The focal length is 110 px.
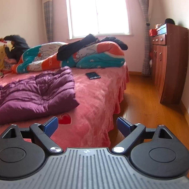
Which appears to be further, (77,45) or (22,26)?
(22,26)

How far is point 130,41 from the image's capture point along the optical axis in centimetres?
189.2

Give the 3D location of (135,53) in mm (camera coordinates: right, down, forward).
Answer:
(829, -840, 1972)

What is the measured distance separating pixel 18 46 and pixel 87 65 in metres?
1.403

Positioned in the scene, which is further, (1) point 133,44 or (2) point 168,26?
(1) point 133,44

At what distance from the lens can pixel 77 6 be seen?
6.067ft

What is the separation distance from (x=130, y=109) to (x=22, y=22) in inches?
104.60

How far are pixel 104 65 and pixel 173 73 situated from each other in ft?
2.972

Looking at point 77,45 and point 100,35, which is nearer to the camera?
point 77,45

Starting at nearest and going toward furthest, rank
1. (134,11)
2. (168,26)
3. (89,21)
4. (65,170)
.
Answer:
(65,170), (168,26), (134,11), (89,21)

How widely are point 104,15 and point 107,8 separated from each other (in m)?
0.184

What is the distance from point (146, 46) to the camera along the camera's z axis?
1.795 metres

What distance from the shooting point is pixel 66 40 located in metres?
2.284

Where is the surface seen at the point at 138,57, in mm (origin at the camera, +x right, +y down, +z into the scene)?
(907, -753, 1985)

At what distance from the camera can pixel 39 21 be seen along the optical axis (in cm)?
192.4

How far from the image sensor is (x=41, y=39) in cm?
216.3

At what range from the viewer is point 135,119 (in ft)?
3.581

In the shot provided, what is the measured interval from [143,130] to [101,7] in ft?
8.221

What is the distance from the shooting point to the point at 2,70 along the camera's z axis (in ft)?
4.407

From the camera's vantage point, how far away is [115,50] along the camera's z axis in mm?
824

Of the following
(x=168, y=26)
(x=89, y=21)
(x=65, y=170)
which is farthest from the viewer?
(x=89, y=21)

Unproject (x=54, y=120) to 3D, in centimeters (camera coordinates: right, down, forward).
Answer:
(-4.7, 3.0, 11.8)

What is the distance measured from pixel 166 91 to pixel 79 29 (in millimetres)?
2133
